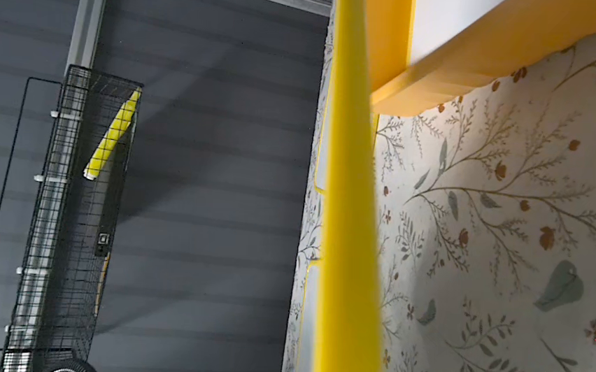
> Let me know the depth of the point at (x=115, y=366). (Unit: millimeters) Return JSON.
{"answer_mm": 739}
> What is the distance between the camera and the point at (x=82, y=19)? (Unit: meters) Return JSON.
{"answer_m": 0.71}
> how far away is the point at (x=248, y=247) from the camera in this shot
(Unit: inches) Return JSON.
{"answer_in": 31}
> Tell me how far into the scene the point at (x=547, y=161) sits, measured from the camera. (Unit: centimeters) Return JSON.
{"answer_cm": 24}
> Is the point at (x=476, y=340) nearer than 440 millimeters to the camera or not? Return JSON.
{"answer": true}
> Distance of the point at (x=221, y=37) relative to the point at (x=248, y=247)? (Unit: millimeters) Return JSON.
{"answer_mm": 323}
